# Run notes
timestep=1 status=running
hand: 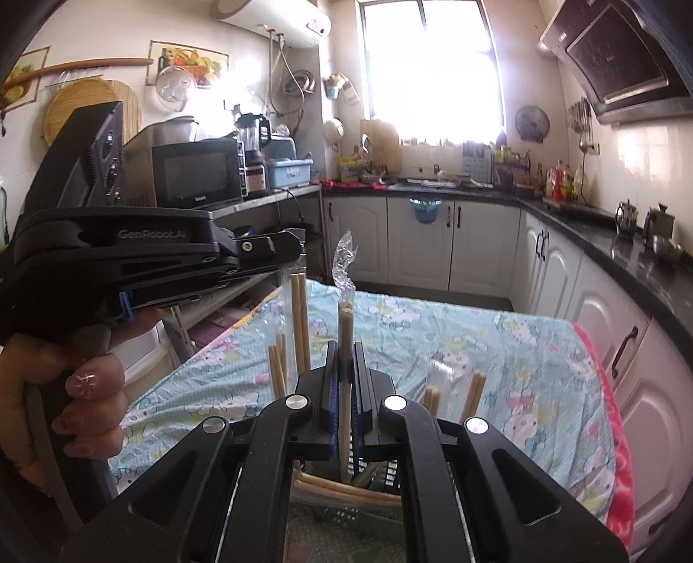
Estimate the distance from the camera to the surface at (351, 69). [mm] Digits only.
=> 1686
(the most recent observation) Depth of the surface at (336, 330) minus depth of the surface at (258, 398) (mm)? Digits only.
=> 158
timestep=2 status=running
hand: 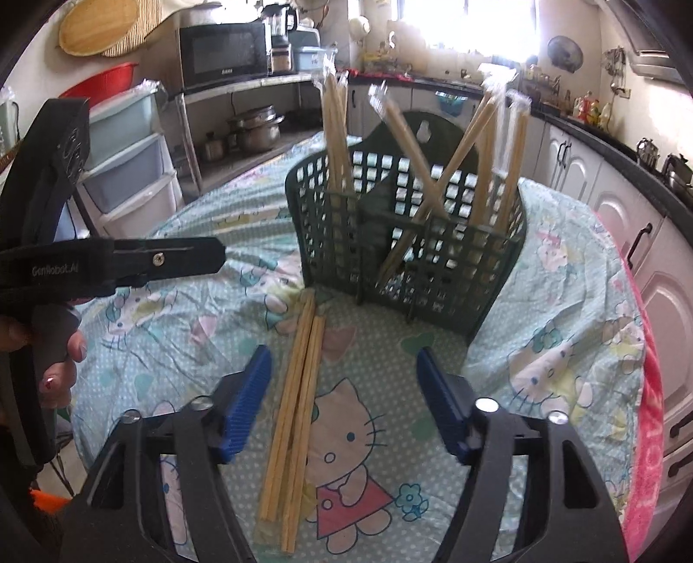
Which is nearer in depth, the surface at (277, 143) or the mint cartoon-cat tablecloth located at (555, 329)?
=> mint cartoon-cat tablecloth located at (555, 329)
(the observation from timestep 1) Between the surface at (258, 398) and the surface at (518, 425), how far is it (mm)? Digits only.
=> 385
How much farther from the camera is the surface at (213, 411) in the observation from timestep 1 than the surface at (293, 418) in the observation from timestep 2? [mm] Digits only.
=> 168
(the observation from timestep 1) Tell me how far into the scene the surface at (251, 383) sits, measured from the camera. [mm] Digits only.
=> 396
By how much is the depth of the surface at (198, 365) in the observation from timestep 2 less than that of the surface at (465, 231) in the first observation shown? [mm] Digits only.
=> 1227
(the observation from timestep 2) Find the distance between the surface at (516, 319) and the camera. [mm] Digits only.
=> 219
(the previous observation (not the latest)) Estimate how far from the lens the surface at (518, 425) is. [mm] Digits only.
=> 271
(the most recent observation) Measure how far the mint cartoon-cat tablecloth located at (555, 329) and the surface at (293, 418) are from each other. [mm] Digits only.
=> 254
